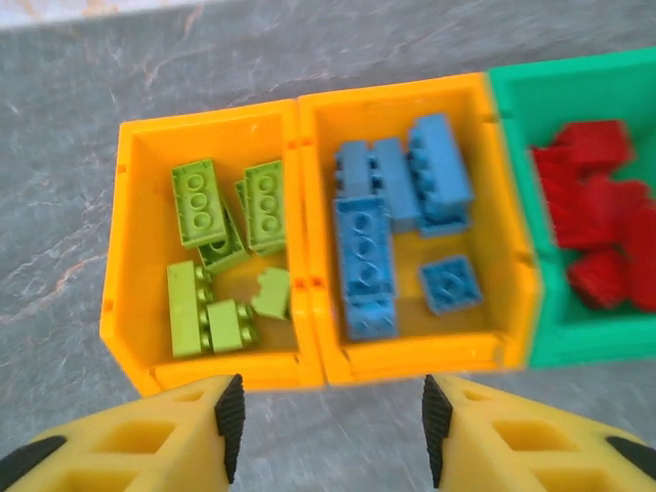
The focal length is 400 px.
The green bin at (584,343) on the left side of the tool?
Options: Yes | No
No
With 50 mm more along my pointing direction, would I still be short of the green bin at (584,343)?
Options: No | Yes
Yes
